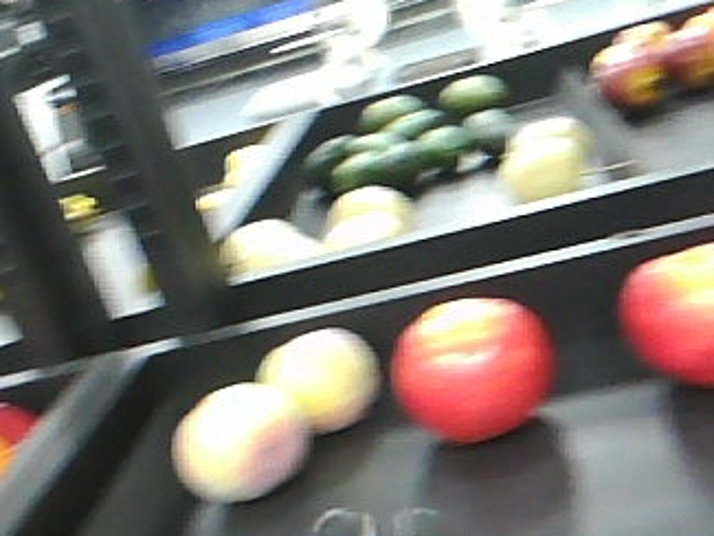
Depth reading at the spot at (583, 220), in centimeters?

Approximately 89.2 cm

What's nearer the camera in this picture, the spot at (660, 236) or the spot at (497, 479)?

The spot at (497, 479)

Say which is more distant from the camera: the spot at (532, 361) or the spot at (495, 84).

The spot at (495, 84)

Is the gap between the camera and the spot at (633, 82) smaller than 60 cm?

No

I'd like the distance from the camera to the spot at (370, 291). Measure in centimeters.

Approximately 94.0 cm

